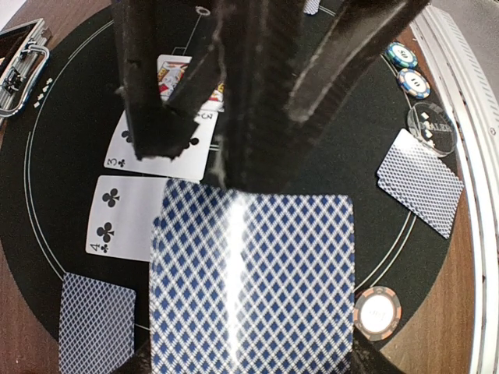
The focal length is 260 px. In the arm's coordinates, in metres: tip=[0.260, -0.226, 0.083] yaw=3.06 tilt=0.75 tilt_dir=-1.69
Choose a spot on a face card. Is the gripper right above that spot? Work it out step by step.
Face card: at (127, 202)
Where the gripper would land: (259, 330)
Error right in the picture ~ -0.095 m
Error up in the picture ~ 0.072 m
Picture right, in the arm's axes = (cos(yaw), sin(yaw)) = (cos(3.06), sin(3.06)) = (-0.997, 0.082)
Picture up, in the arm's axes = (-sin(yaw), cos(yaw)) = (-0.082, -0.997)
Move = error right * picture right + error up * picture up = -0.095 * (-0.997, 0.082) + 0.072 * (-0.082, -0.997) = (0.089, -0.080) m
New position = tip + move = (0.260, -0.226) + (0.089, -0.080) = (0.349, -0.306) m
Distance to move = sqrt(0.089**2 + (-0.080)**2) = 0.120 m
Lined up (within 0.02 m)? 0.120 >= 0.02, so no
